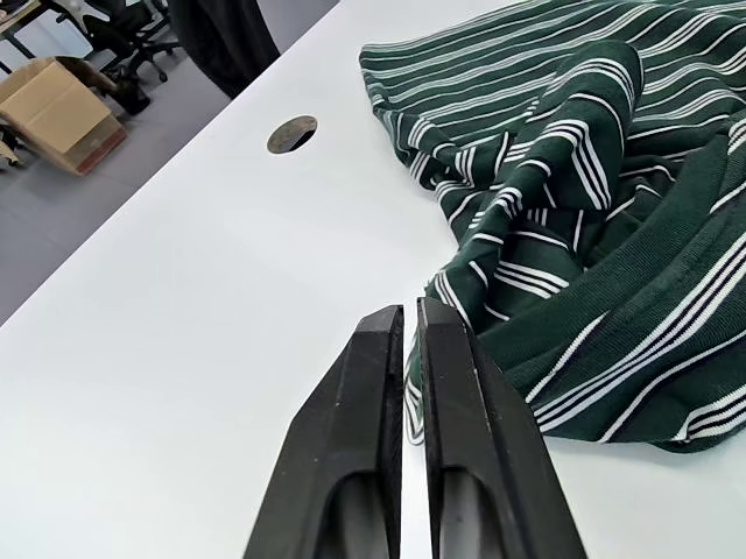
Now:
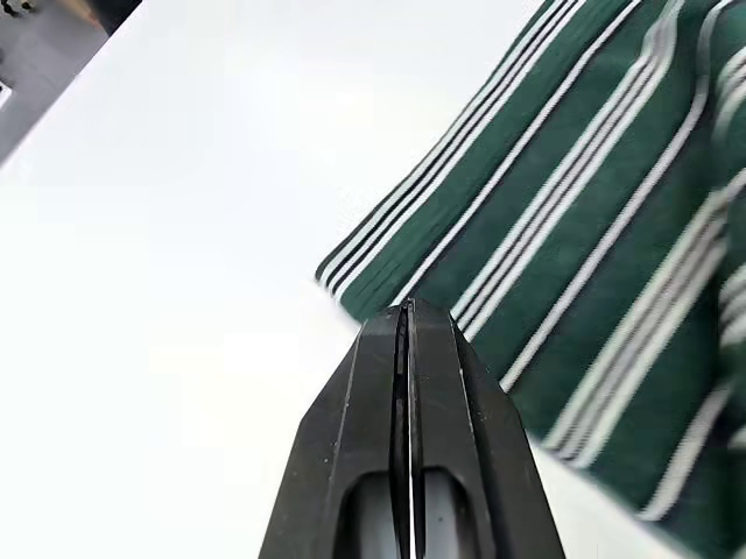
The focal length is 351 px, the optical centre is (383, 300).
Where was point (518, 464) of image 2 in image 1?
on the gripper
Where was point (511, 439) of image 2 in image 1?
on the gripper
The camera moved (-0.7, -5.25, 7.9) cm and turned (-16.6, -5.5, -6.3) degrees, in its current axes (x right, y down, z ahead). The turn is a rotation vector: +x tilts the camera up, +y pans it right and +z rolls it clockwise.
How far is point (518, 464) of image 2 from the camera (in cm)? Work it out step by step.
Match in image 1: it moves with the camera, so can't triangulate
Depth ≈ 5.4 cm
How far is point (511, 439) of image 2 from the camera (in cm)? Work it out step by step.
Match in image 1: it moves with the camera, so can't triangulate
Depth ≈ 5.7 cm
